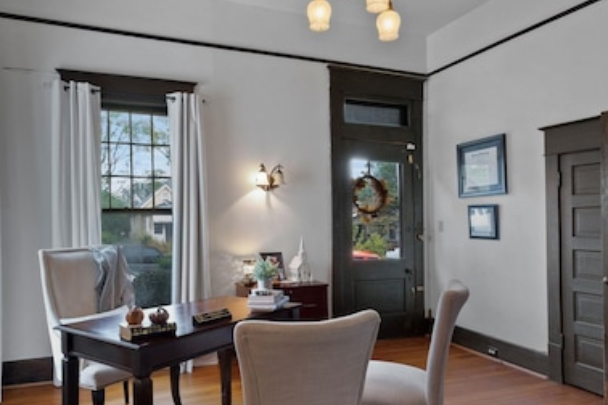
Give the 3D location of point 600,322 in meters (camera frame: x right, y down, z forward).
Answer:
(2.26, 0.92, 3.82)

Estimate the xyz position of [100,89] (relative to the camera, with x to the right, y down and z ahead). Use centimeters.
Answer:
(-177, -97, 436)

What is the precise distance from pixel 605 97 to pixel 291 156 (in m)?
2.75

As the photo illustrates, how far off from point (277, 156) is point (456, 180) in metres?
1.92

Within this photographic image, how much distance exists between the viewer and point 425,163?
5.79m

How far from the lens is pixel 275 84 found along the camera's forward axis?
5.13 m

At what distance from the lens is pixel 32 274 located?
408cm

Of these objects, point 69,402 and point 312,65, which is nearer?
point 69,402

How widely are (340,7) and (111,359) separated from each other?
13.4 feet

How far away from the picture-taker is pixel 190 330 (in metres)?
2.44

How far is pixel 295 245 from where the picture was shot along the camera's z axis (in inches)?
202

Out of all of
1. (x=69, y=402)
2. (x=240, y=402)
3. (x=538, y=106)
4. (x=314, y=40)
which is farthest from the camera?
(x=314, y=40)

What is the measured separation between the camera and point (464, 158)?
5249 mm

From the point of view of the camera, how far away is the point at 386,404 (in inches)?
97.5

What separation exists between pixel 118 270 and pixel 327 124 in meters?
2.67

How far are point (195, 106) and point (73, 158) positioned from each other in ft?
3.76

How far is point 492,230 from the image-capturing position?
4.83 m

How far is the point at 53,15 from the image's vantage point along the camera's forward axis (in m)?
4.26

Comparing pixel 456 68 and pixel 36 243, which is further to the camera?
pixel 456 68

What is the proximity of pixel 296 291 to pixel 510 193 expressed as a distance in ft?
7.17

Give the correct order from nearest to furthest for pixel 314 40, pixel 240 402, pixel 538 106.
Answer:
pixel 240 402 < pixel 538 106 < pixel 314 40

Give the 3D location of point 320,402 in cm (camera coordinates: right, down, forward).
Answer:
(6, 68, 166)
